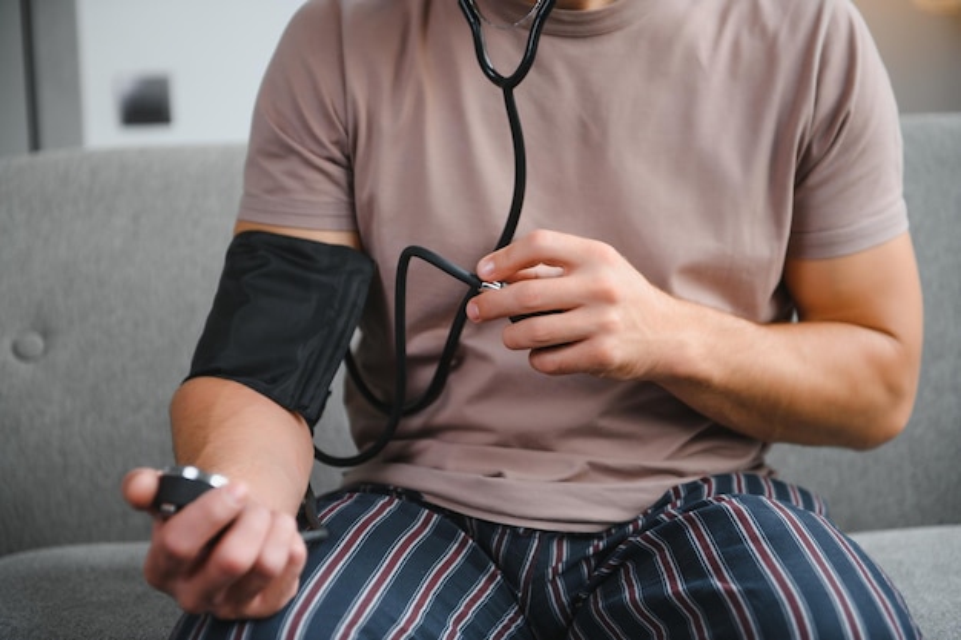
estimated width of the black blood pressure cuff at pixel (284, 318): 14 centimeters
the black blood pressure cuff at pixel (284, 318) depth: 128 centimeters
